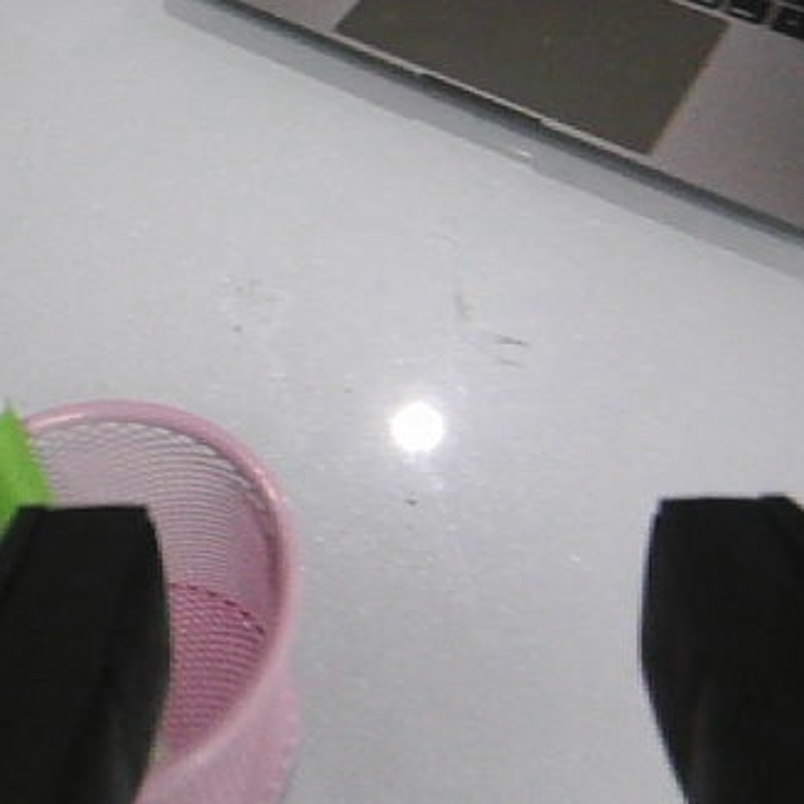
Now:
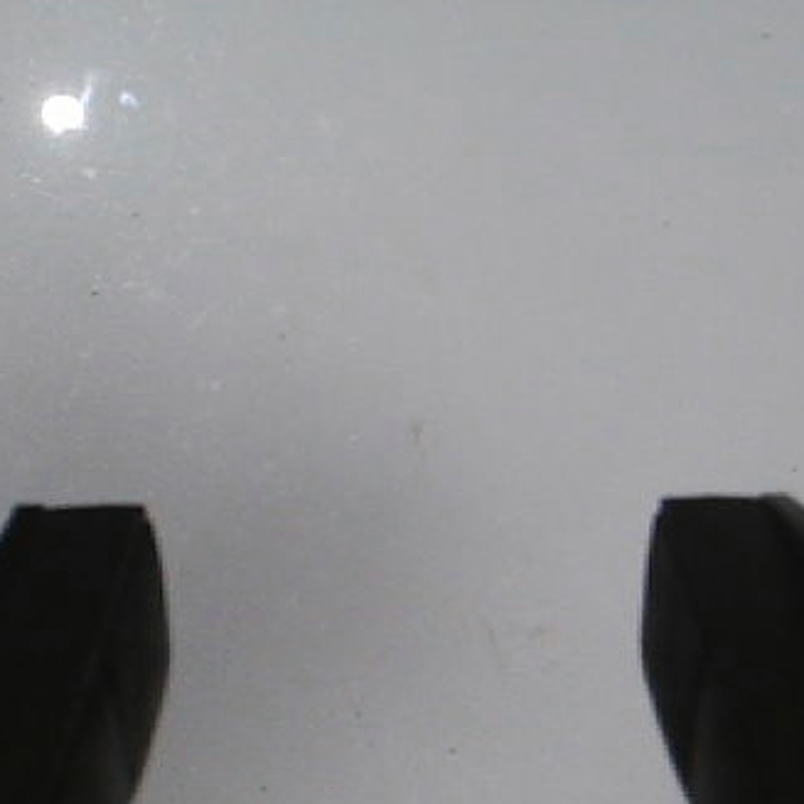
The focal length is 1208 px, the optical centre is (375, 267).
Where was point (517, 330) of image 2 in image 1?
out of view
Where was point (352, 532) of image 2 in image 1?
out of view
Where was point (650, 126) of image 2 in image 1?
out of view
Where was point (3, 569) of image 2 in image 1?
on the gripper
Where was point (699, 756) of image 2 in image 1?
on the gripper
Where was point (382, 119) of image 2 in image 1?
out of view
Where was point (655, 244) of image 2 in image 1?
out of view
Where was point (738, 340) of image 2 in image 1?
out of view
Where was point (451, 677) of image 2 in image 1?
out of view
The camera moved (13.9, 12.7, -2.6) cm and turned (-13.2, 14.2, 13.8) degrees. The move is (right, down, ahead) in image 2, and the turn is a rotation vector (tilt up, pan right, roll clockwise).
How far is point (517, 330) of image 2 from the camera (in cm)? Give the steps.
Match in image 1: out of view, so can't triangulate
Estimated depth ≈ 35.5 cm
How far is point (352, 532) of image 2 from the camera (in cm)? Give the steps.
Match in image 1: out of view, so can't triangulate
Estimated depth ≈ 32.5 cm
